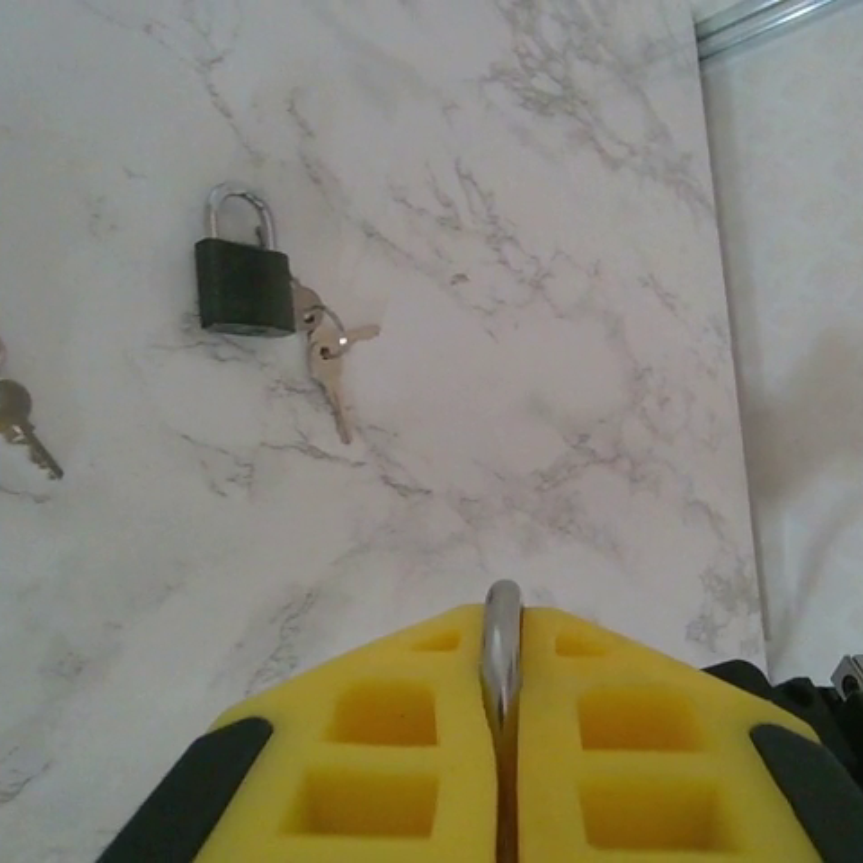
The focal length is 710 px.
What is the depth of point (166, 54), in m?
0.227
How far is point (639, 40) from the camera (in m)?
0.584
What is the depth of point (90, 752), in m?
0.183
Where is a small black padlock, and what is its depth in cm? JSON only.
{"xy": [243, 279], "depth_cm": 22.6}
